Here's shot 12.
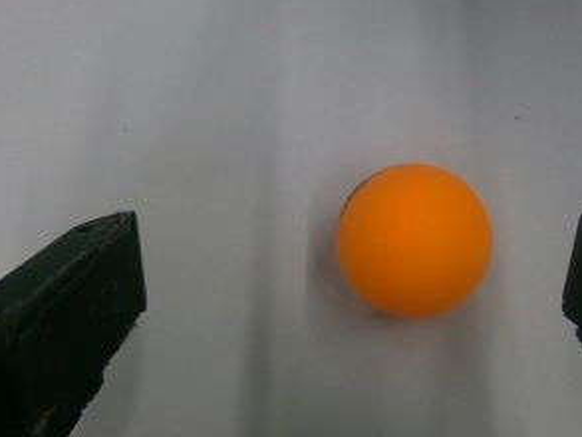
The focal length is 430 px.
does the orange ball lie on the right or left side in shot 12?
Right.

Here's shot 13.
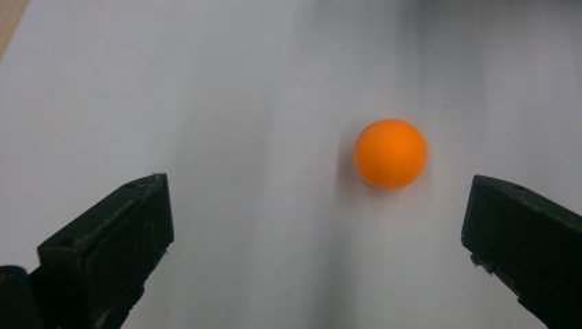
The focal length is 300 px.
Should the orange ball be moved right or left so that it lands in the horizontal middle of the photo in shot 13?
Left.

